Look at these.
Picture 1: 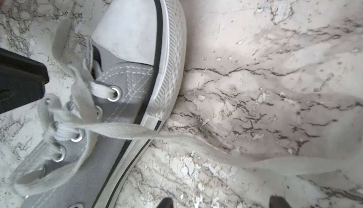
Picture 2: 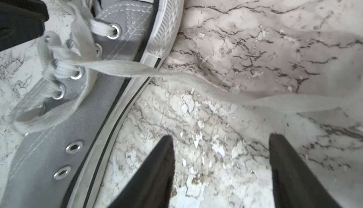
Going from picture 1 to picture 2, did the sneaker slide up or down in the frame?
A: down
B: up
B
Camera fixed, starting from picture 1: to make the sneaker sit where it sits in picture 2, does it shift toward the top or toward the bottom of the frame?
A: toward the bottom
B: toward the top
B
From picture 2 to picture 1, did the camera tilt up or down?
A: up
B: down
A
